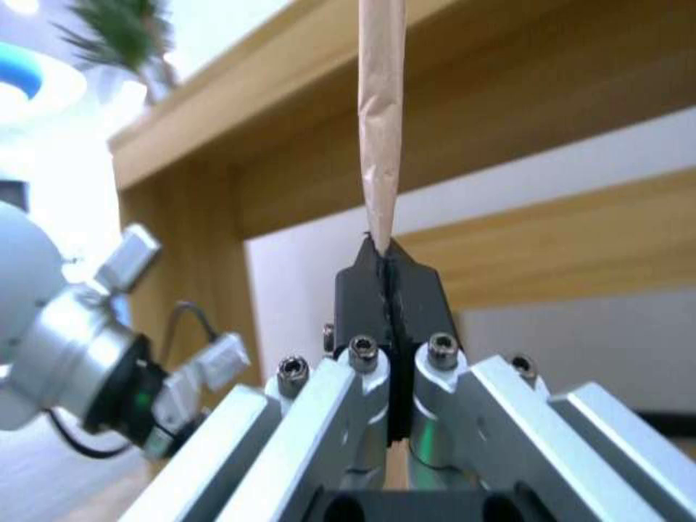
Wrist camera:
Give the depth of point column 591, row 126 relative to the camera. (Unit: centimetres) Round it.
Approximately 63 centimetres.
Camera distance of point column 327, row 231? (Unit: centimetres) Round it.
I'd estimate 129 centimetres.
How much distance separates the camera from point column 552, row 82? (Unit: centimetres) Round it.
Approximately 64 centimetres.
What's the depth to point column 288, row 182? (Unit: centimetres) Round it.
About 101 centimetres from the camera.
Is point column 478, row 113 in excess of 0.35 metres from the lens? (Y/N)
Y.
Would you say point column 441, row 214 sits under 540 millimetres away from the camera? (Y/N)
N.
